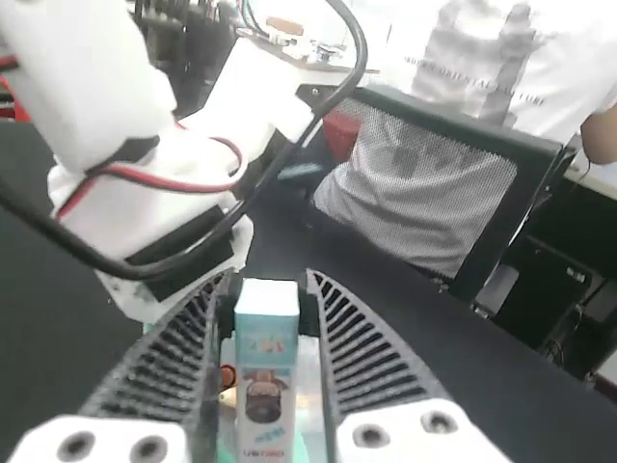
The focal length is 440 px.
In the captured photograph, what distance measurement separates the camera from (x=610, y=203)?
4.929ft

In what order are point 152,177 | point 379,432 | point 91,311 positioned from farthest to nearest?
point 91,311 > point 152,177 > point 379,432

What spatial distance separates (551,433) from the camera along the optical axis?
366 millimetres

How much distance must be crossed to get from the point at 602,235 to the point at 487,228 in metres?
1.192

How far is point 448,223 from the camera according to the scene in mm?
698

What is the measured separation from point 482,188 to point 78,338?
1.859 feet

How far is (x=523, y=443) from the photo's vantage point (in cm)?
34.9

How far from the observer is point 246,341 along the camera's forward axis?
121mm

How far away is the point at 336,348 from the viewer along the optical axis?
0.101 metres

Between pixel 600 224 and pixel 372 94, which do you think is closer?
pixel 372 94

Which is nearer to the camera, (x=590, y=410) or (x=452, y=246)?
(x=590, y=410)

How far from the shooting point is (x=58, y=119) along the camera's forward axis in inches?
4.60

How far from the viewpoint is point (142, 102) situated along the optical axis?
129 mm

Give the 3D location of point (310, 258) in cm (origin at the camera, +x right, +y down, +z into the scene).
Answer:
(0.8, 3.7, 49.7)

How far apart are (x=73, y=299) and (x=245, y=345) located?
285mm

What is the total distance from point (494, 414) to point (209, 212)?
1.081 ft

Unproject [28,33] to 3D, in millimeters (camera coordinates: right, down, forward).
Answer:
(-65, -45, 103)
